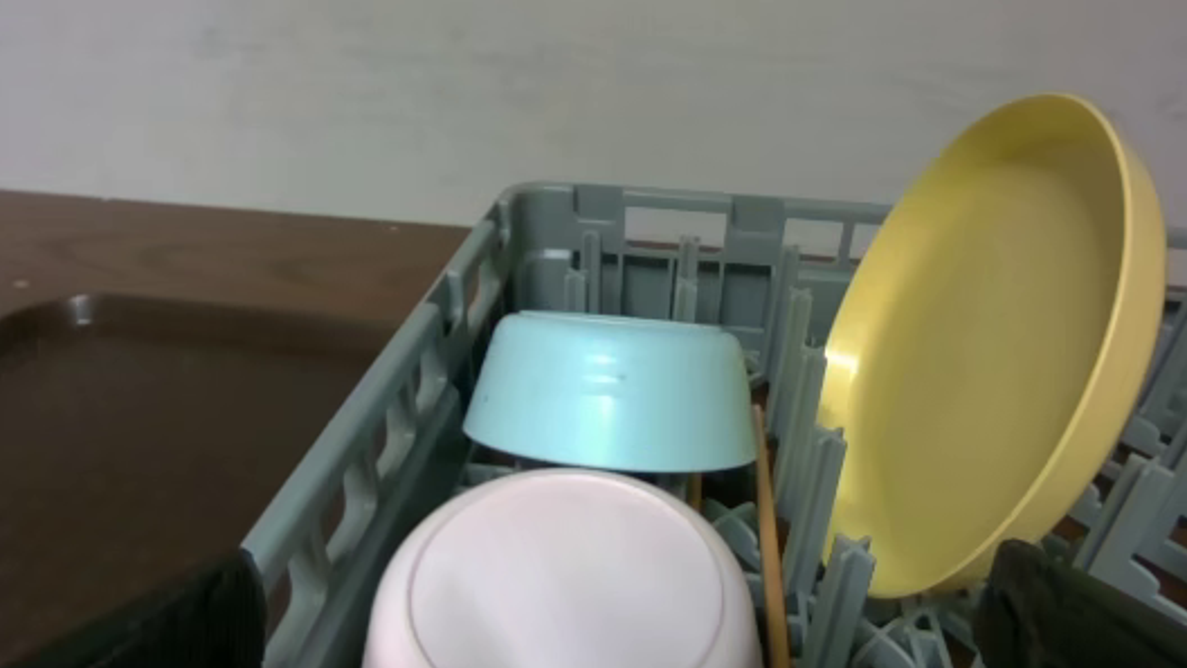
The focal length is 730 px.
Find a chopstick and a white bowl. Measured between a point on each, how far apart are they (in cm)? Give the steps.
Chopstick: pixel (778, 639), depth ~ 26.2 cm
White bowl: pixel (563, 635), depth ~ 17.4 cm
Offset across the image ~ 8.1 cm
Depth offset = 26.2 - 17.4 = 8.8 cm
Straight-line distance = sqrt(offset across the image**2 + depth offset**2) = sqrt(8.1**2 + 8.8**2) = 12.0 cm
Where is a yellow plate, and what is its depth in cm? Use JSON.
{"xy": [999, 320], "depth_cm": 26.5}
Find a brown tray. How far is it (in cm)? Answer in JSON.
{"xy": [109, 423], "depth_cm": 38.3}
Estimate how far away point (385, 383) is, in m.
0.26
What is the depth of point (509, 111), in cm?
58.5
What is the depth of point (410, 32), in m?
0.56
